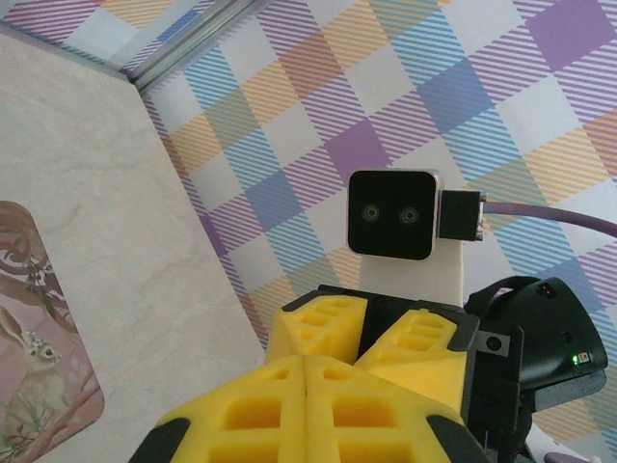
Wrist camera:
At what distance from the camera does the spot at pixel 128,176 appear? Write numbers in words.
Fifty-six centimetres.
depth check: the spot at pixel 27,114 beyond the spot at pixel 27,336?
Yes.
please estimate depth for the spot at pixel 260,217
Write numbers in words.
Seventy-one centimetres.
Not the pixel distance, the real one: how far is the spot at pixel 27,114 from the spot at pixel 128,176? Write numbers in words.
Fourteen centimetres.
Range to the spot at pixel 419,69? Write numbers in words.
Sixty-one centimetres.
